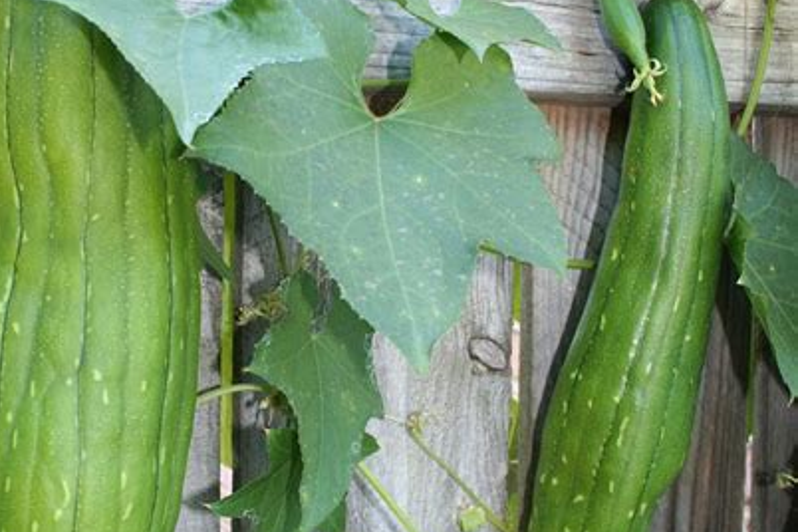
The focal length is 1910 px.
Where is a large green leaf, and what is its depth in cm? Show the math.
Pixel: (394, 171)
Edge pixels: (251, 80), (560, 270)
Span in pixels = √((560 − 251)² + (270 − 80)²) = 363 px
Physical span ≈ 15.6 cm
Depth = focal length × physical span ÷ span in pixels = 1910 × 15.6 ÷ 363 = 82.1 cm
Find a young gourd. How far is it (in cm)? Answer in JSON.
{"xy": [636, 342], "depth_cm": 94.6}
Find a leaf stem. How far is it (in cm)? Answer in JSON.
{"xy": [765, 42], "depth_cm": 101.7}
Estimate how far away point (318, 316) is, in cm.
90.6
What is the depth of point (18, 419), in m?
0.80
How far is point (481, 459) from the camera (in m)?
1.02
